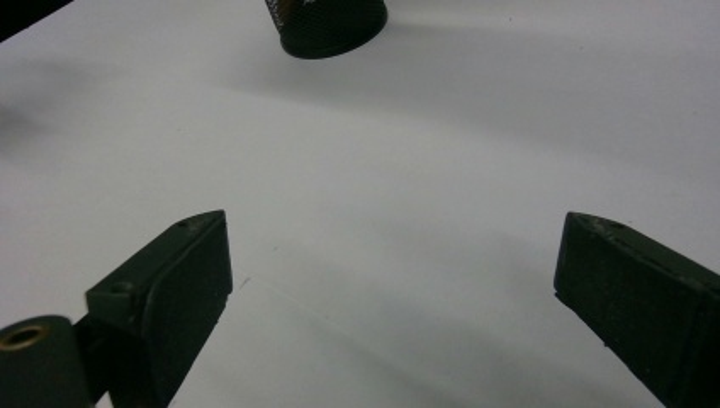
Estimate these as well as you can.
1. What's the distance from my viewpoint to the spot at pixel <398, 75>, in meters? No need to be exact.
Around 0.22m.
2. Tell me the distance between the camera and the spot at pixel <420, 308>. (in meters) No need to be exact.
Around 0.13m.
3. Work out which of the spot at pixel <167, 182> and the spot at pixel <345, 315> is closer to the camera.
The spot at pixel <345, 315>.
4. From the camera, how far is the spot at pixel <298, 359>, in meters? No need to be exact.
Around 0.13m.
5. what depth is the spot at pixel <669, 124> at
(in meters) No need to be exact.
Around 0.16m.
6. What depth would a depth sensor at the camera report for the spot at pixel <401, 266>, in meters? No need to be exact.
Around 0.15m.
